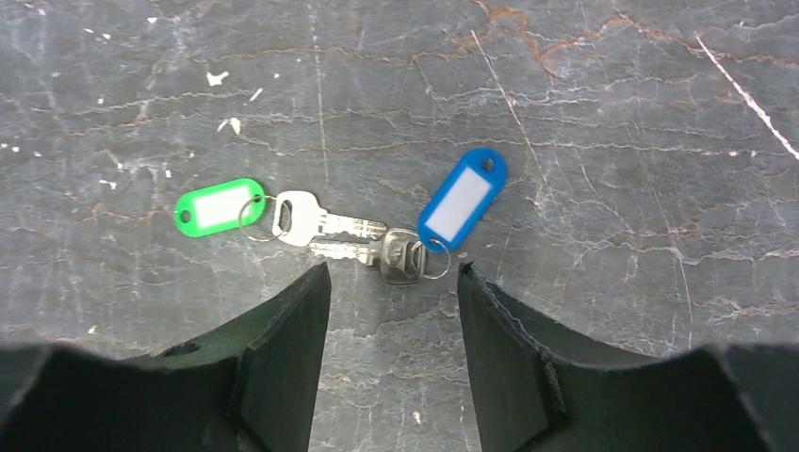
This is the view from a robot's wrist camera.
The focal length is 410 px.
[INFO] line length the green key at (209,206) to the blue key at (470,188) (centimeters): 12
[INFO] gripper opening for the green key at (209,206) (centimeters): 2
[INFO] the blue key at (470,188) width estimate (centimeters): 2
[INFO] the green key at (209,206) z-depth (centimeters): 19
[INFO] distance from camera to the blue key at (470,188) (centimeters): 17
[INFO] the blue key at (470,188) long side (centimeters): 5
